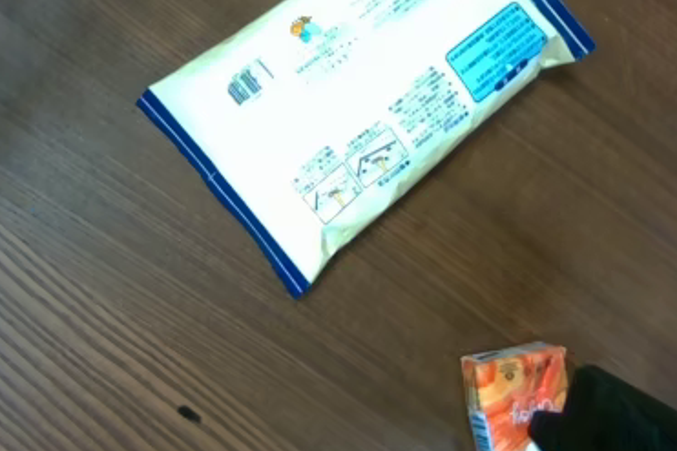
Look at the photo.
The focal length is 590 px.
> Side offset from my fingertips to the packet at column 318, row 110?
1.1 inches right
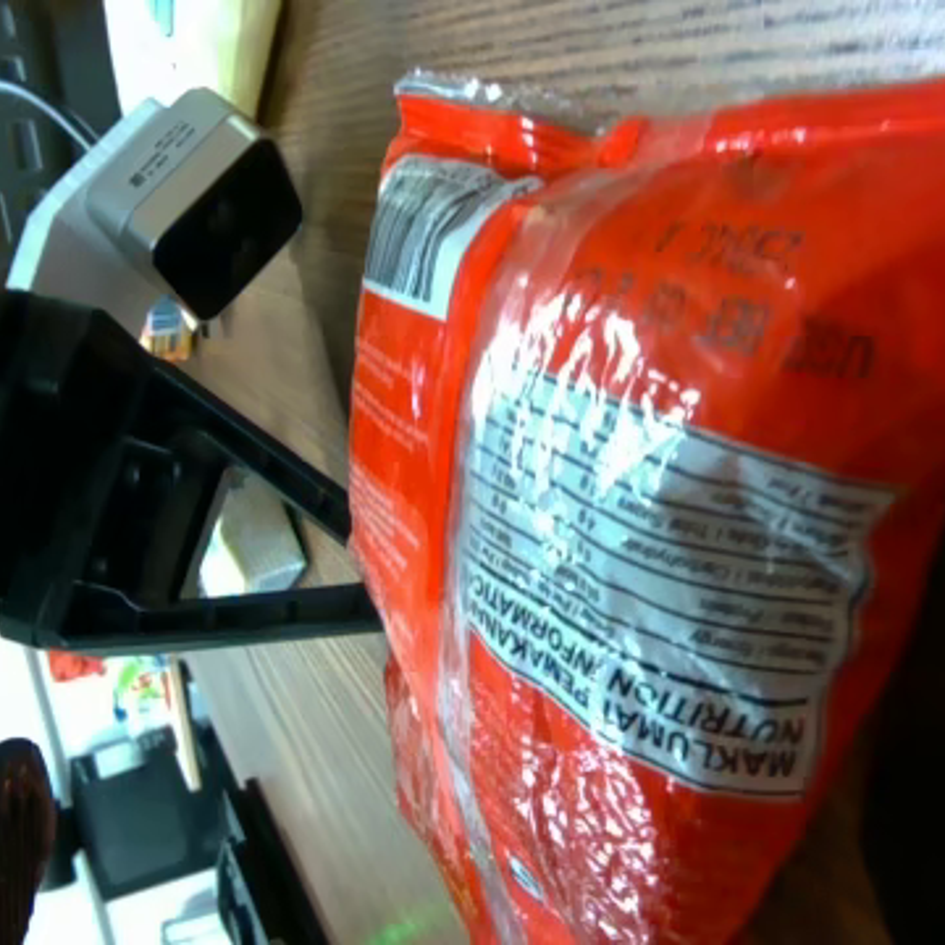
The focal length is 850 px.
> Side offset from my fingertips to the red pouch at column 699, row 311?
0.7 inches right
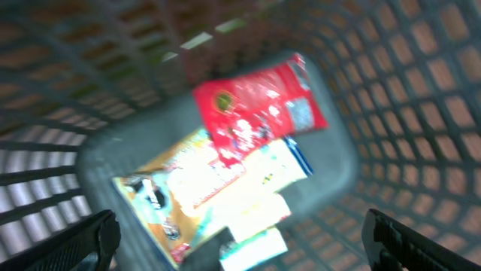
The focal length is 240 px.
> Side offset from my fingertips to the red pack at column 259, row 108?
0.9 inches right
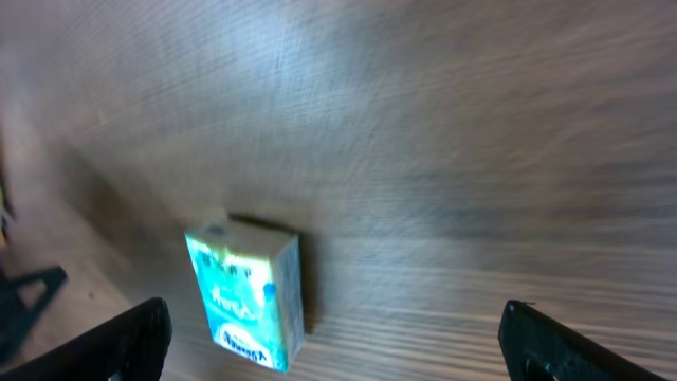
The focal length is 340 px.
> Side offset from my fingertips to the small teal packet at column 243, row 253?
1.6 inches left
